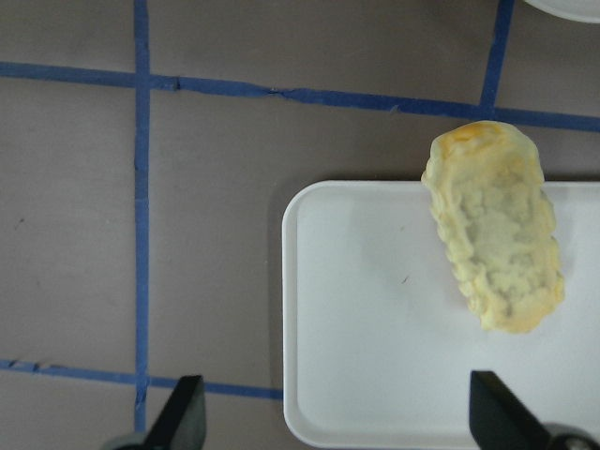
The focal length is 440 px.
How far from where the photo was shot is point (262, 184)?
31.8 cm

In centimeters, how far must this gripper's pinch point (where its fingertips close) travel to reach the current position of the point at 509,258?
17.0

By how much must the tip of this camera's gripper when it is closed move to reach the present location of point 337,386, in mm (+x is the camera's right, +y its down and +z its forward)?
(18, 75, 197)

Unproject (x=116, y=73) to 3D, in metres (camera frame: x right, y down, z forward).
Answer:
(-0.128, -0.105, 0.301)

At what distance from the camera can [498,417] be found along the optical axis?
0.124 metres

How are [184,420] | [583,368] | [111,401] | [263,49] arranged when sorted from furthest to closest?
[111,401], [583,368], [263,49], [184,420]

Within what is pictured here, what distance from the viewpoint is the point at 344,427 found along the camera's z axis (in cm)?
36.7

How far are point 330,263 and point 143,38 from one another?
0.205 m

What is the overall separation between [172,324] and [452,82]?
10.90 inches

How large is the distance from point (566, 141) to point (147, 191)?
300mm

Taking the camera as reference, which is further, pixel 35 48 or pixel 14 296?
pixel 14 296

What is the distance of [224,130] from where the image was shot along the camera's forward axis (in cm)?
30.8

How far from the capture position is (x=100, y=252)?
33.7cm

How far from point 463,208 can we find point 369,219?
7.5 cm

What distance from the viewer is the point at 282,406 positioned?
36.7cm

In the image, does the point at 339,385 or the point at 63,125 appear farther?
the point at 339,385

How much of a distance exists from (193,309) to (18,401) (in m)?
0.185

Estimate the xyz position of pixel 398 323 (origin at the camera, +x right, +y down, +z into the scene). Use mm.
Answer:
(76, 77, 342)

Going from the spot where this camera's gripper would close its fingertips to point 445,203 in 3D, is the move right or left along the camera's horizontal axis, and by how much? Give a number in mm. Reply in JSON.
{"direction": "right", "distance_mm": 76}

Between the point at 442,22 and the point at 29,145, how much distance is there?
0.989 ft

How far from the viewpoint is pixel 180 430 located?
0.382 ft

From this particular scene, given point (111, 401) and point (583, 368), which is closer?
point (583, 368)

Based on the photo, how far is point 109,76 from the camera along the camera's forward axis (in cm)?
30.1

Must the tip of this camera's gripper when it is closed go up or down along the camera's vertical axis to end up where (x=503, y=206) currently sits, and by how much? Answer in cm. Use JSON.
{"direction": "up", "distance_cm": 6.9}

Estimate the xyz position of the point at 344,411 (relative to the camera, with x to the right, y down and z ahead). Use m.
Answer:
(0.035, 0.155, 0.364)

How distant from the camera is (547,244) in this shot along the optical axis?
273mm

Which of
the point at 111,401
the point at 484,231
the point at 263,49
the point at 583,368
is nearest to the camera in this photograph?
the point at 484,231
